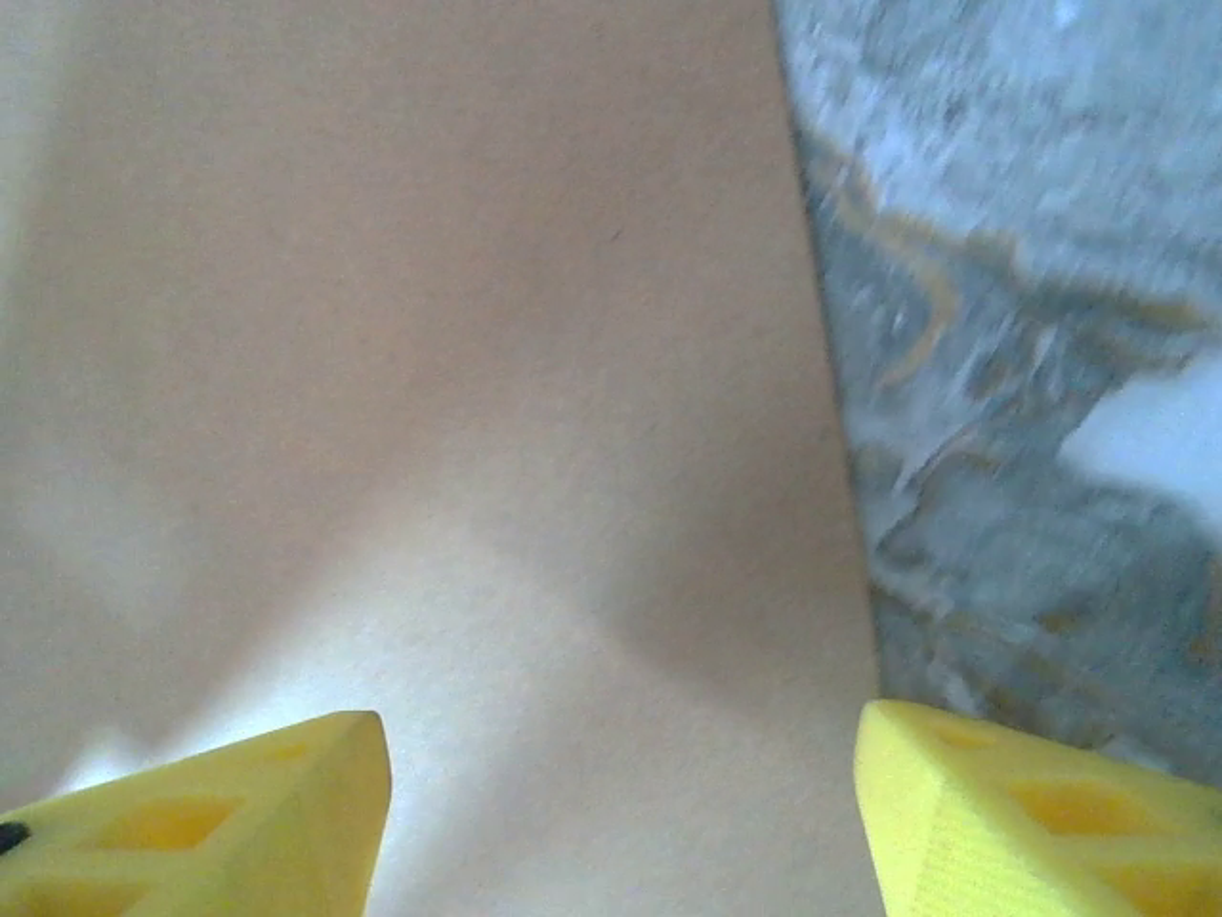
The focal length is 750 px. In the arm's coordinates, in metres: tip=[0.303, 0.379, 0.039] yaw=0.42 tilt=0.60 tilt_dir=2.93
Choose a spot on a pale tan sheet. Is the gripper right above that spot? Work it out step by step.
Pale tan sheet: pixel (421, 383)
Where the gripper would land: (679, 691)
Gap right in the image ~ -0.045 m
Gap up in the image ~ 0.046 m
Image right, in the arm's axes = (cos(yaw), sin(yaw)) = (cos(0.42), sin(0.42)) = (0.913, 0.408)
Image up, in the arm's axes = (-sin(yaw), cos(yaw)) = (-0.408, 0.913)
Move = gap right * image right + gap up * image up = -0.045 * (0.913, 0.408) + 0.046 * (-0.408, 0.913) = (-0.060, 0.024) m
New position = tip + move = (0.303, 0.379) + (-0.060, 0.024) = (0.243, 0.403) m
Length of the move = sqrt((-0.060)**2 + 0.024**2) = 0.065 m
Lined up (within 0.02 m)? 0.065 >= 0.02, so no
